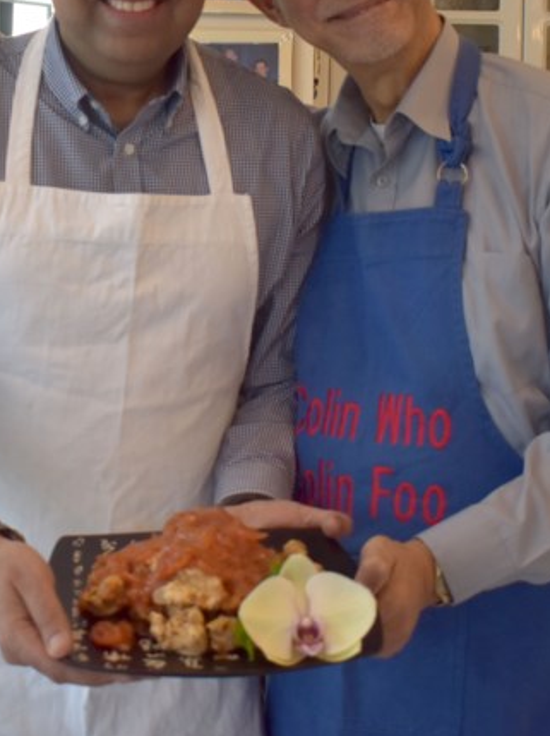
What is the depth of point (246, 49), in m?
2.744
